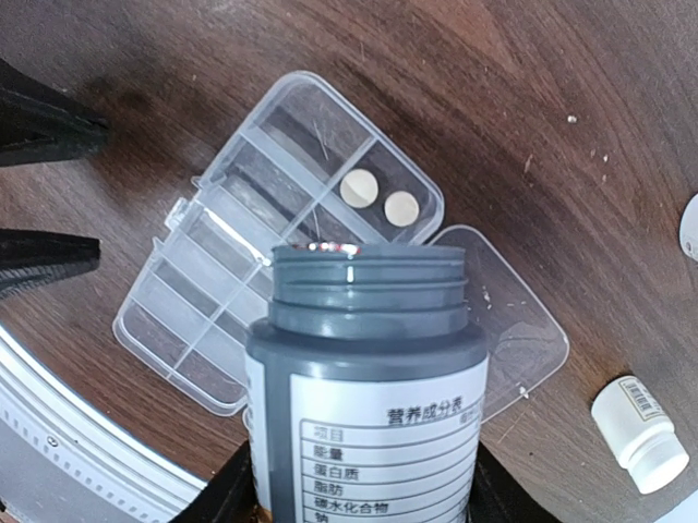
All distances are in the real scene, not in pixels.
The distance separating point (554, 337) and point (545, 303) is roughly 0.8 inches.
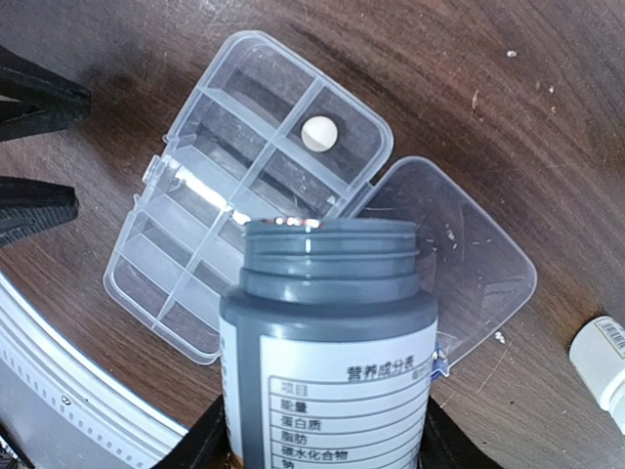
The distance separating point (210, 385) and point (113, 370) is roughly 3.0 inches.
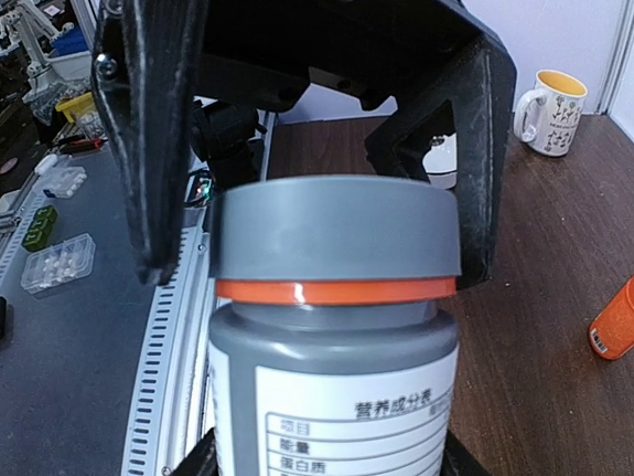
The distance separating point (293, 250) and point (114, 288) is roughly 18.5 inches.
